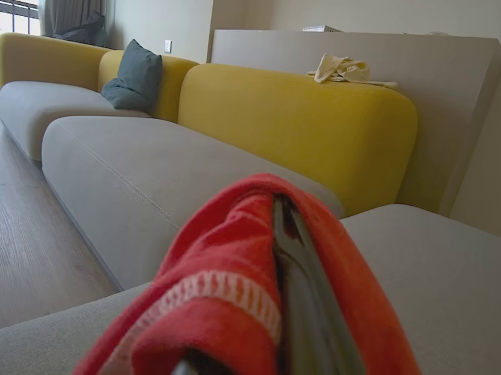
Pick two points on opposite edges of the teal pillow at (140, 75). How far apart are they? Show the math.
True span ≈ 31.7 cm
Edge pixels: (121, 109), (153, 53)
Span in the image = √((153 - 121)² + (109 - 53)²) = 64 px
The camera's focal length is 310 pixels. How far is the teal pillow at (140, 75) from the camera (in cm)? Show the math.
Distance from the camera = focal length × true span / span in the image = 310 × 31.7 / 64 = 153.5 cm
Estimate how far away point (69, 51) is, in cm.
208.2
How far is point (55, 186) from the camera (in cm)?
106.2
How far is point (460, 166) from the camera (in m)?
1.04
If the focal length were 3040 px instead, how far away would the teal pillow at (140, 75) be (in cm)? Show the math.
Distance from the camera = focal length × true span / span in the image = 3040 × 31.7 / 64 = 1505.8 cm
